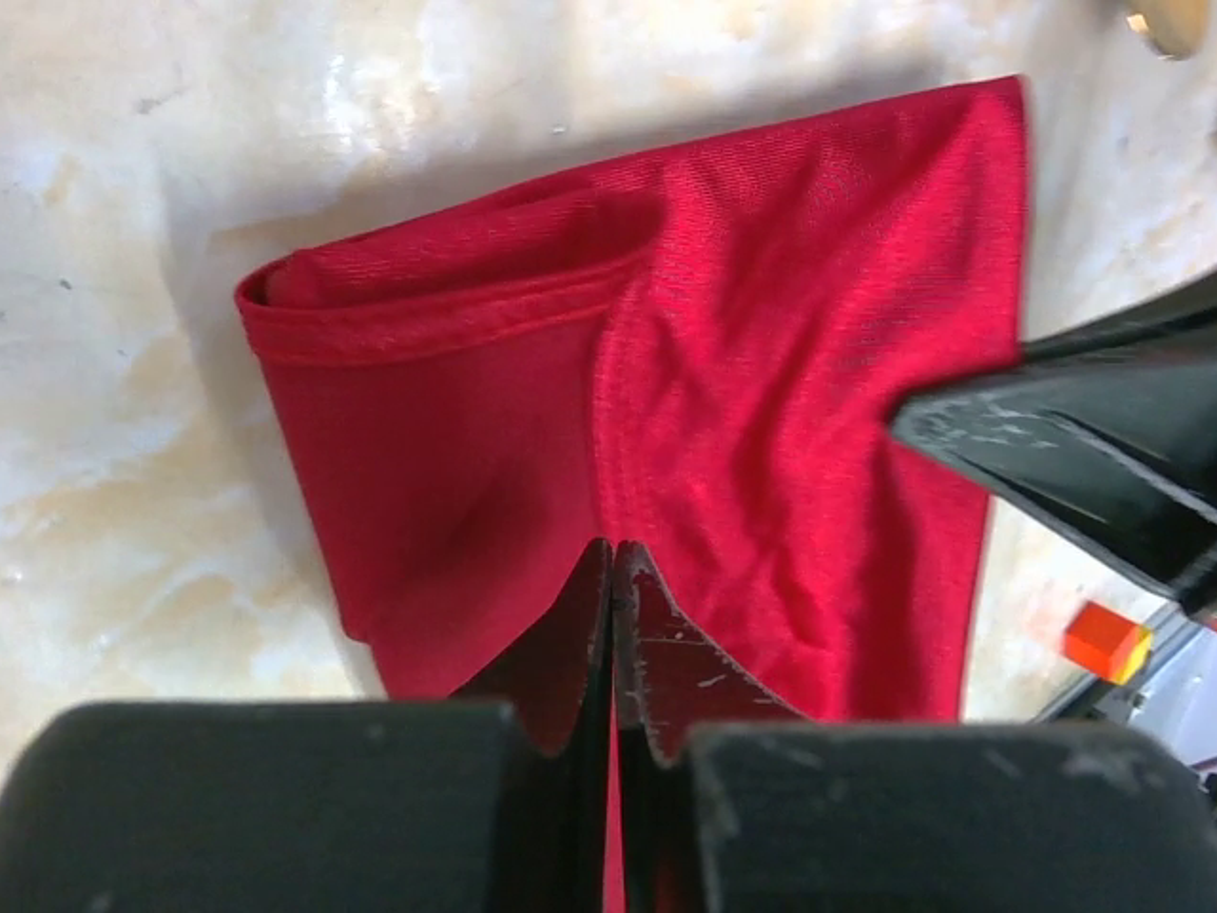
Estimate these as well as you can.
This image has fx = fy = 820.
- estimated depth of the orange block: 42.3 centimetres
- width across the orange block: 3.3 centimetres
